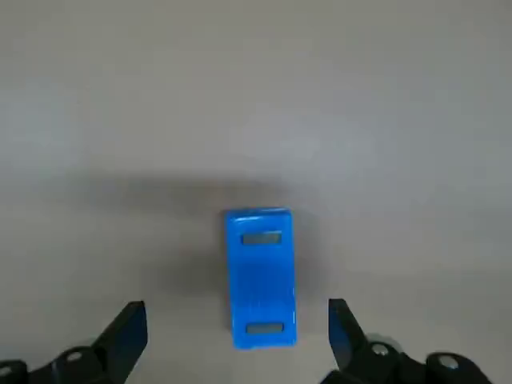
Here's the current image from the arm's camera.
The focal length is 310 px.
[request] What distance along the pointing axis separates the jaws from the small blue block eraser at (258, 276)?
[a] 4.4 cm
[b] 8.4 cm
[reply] [b]
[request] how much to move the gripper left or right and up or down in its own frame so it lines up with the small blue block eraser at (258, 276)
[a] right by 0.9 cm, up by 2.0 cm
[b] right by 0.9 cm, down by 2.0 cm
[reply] [b]
